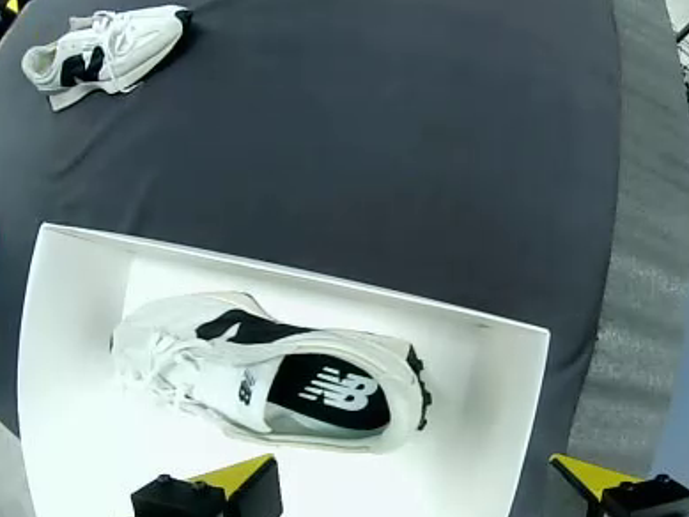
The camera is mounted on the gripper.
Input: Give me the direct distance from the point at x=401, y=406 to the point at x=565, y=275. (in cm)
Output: 21.5 centimeters
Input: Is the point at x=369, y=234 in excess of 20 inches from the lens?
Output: no
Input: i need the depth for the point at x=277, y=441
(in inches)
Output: 9.3 inches
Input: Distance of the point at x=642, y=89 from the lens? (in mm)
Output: 336 millimeters
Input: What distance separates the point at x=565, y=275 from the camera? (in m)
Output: 0.310 meters
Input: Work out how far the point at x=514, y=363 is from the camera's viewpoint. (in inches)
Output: 8.3 inches
